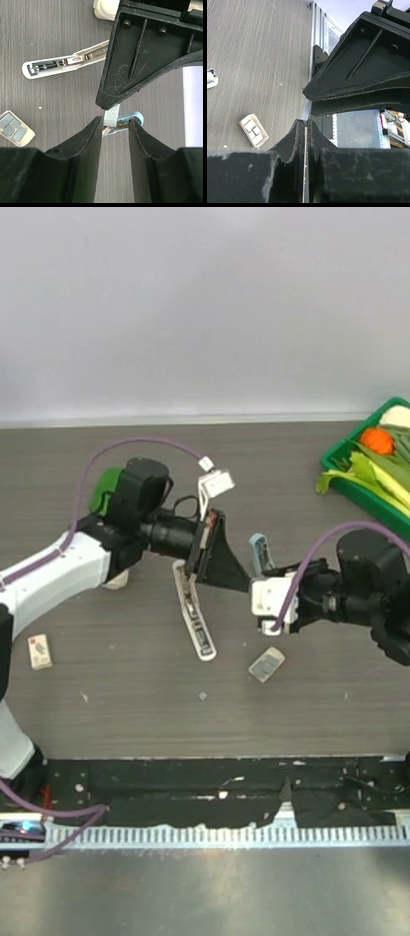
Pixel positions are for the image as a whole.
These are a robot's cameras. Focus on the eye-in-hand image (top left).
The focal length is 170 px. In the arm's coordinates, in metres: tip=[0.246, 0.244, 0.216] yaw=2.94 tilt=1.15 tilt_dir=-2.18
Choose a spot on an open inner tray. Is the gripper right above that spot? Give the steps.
Open inner tray: pixel (12, 128)
Going straight down, the gripper lands at: (114, 121)
Gap right in the image ≈ -0.048 m
Gap up in the image ≈ -0.013 m
Image right, in the arm's axes = (cos(yaw), sin(yaw)) = (cos(2.94), sin(2.94)) = (-0.980, 0.200)
Image up, in the arm's axes = (-sin(yaw), cos(yaw)) = (-0.200, -0.980)
Move = gap right × image right + gap up × image up = -0.048 × (-0.980, 0.200) + (-0.013) × (-0.200, -0.980) = (0.050, 0.003) m
Goal = tip + move = (0.246, 0.244) + (0.050, 0.003) = (0.296, 0.247) m
Length of the move = √(0.050² + 0.003²) = 0.050 m
Lined up (within 0.02 m)? 0.050 ≥ 0.02, so no
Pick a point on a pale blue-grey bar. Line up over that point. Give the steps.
Pale blue-grey bar: pixel (137, 114)
Going straight down, the gripper lands at: (114, 121)
Gap right in the image ≈ 0.126 m
Gap up in the image ≈ 0.011 m
Image right, in the arm's axes = (cos(yaw), sin(yaw)) = (cos(2.94), sin(2.94)) = (-0.980, 0.200)
Image up, in the arm's axes = (-sin(yaw), cos(yaw)) = (-0.200, -0.980)
Move = gap right × image right + gap up × image up = 0.126 × (-0.980, 0.200) + 0.011 × (-0.200, -0.980) = (-0.126, 0.014) m
Goal = tip + move = (0.246, 0.244) + (-0.126, 0.014) = (0.120, 0.258) m
Length of the move = √((-0.126)² + 0.014²) = 0.127 m
Lined up before moving (within 0.02 m)? 0.127 ≥ 0.02, so no
